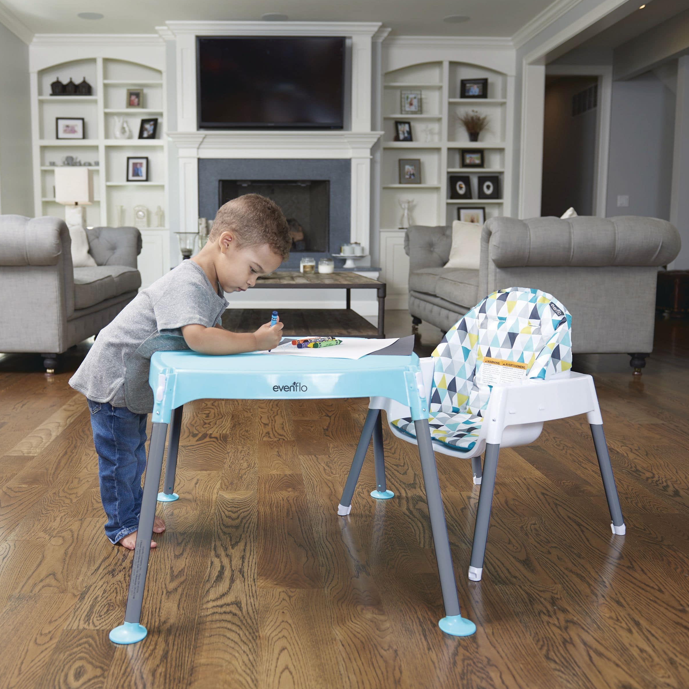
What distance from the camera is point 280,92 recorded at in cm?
625

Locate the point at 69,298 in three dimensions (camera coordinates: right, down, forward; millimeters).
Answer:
(-1287, -214, 3305)

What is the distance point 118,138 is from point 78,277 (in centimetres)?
335

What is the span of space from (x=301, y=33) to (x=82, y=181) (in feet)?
7.79

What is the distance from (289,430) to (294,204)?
15.0 feet

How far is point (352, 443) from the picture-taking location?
2270mm

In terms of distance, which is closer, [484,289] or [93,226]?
[484,289]

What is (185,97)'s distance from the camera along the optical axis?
621 centimetres

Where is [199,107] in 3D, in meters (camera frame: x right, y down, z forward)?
(-1.27, -2.07, 6.19)

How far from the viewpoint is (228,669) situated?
1.01 metres

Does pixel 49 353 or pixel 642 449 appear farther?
pixel 49 353

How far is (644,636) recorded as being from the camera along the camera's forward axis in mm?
1101

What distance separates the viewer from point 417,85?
256 inches

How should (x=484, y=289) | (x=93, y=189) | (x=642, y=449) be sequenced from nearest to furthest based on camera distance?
(x=642, y=449) → (x=484, y=289) → (x=93, y=189)

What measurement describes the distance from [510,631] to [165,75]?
629 centimetres

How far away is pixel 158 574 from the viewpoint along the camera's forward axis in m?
1.32

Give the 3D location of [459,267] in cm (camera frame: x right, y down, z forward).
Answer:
(79, -53, 484)

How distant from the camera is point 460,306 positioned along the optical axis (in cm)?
361

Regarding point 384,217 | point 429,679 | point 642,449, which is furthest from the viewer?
point 384,217

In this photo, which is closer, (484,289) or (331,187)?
(484,289)

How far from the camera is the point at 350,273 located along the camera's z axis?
15.9 feet

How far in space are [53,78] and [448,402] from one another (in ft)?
20.7

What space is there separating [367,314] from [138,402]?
5120mm
